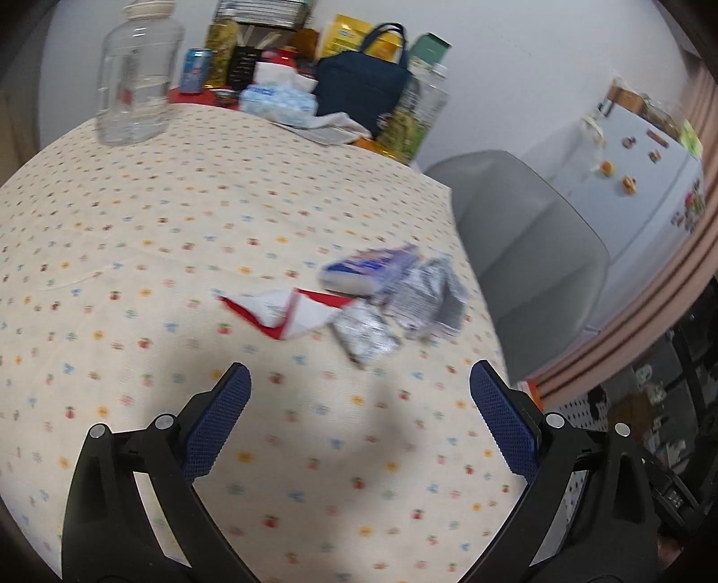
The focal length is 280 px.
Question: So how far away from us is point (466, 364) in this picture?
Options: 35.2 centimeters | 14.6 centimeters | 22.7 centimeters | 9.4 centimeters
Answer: 22.7 centimeters

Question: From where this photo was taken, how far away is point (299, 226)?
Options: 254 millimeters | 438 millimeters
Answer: 254 millimeters

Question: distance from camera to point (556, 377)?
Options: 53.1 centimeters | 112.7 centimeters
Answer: 112.7 centimeters

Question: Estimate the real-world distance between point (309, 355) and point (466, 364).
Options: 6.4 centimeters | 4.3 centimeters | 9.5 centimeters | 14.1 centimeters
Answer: 14.1 centimeters

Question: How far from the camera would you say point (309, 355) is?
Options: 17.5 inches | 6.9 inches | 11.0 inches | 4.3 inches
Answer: 6.9 inches

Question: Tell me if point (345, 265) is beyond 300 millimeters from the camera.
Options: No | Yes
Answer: No

